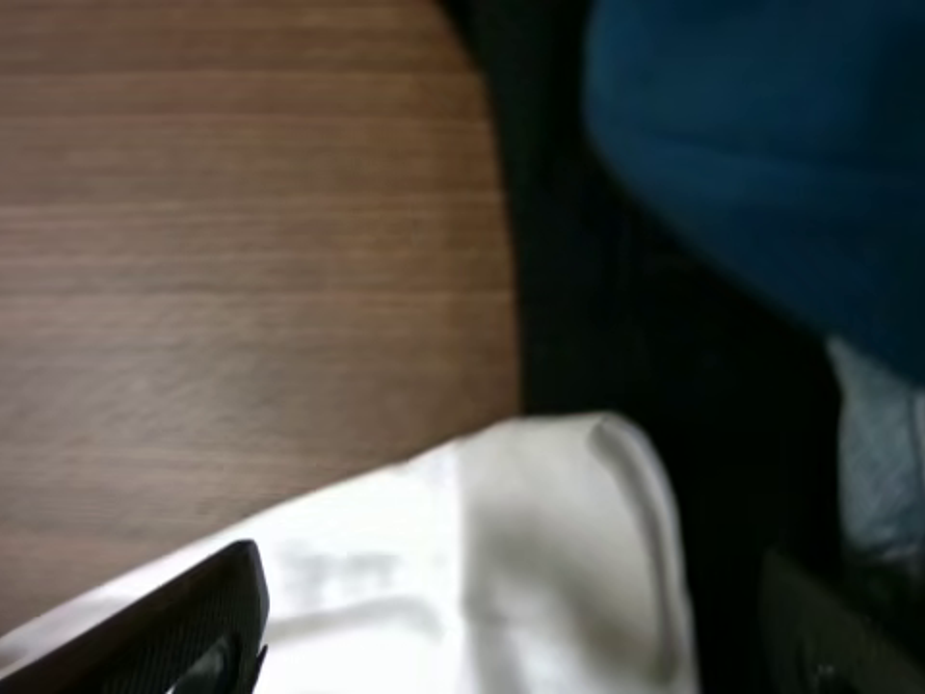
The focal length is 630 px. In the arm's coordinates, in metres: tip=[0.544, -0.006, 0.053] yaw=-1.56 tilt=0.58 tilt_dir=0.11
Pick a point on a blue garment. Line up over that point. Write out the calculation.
Blue garment: pixel (885, 147)
Going straight down, the gripper lands at: (535, 545)
Error right in the image ≈ 0.045 m
Error up in the image ≈ 0.055 m
Image right, in the arm's axes = (cos(yaw), sin(yaw)) = (cos(-1.56), sin(-1.56)) = (0.011, -1.000)
Image up, in the arm's axes = (-sin(yaw), cos(yaw)) = (1.000, 0.011)
Move = error right × image right + error up × image up = 0.045 × (0.011, -1.000) + 0.055 × (1.000, 0.011) = (0.055, -0.044) m
Target = tip + move = (0.544, -0.006) + (0.055, -0.044) = (0.599, -0.050) m
Distance to move = √(0.055² + (-0.044)²) = 0.070 m
Lined up already (within 0.02 m)? 0.070 ≥ 0.02, so no
